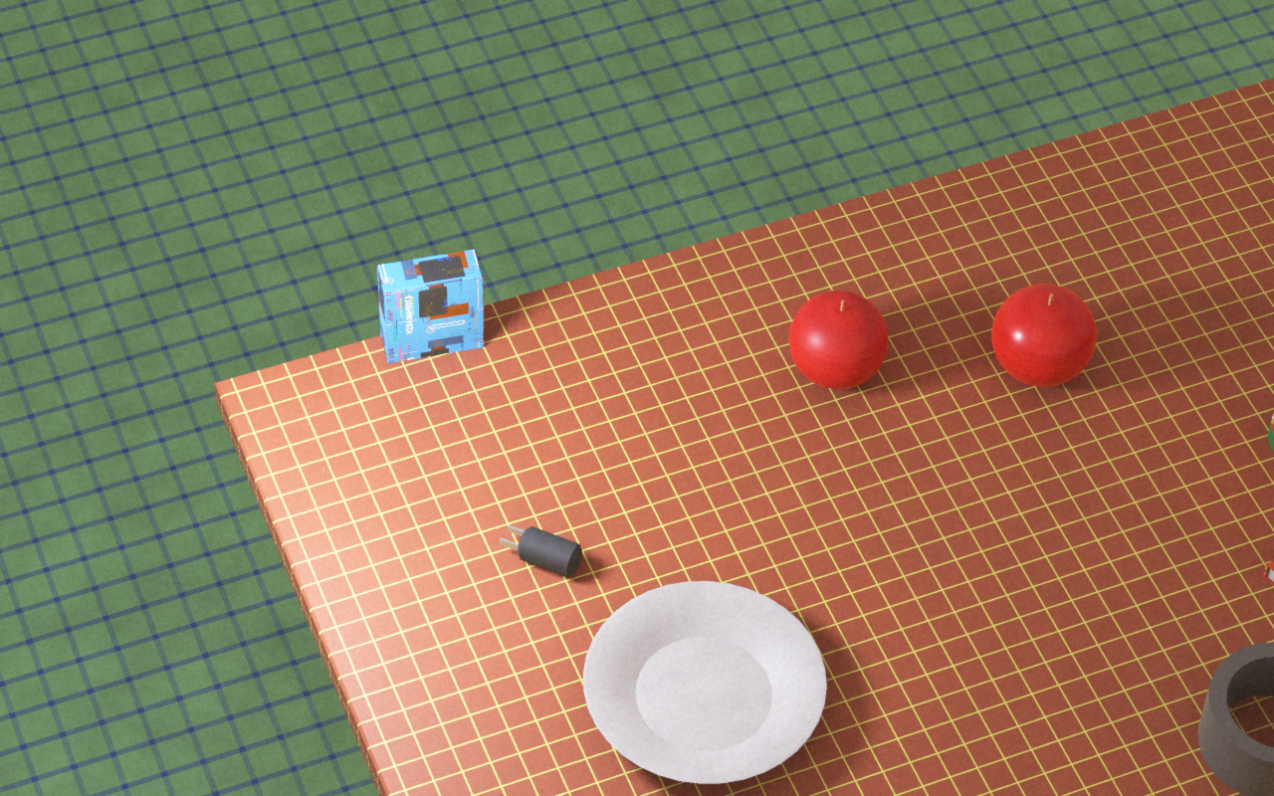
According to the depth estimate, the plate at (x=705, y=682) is 2.38 metres from the camera.
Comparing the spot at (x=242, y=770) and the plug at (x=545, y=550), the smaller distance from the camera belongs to the plug at (x=545, y=550).
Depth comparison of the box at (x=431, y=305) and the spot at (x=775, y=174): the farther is the spot at (x=775, y=174).
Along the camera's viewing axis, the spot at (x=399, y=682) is 2.38 metres out.
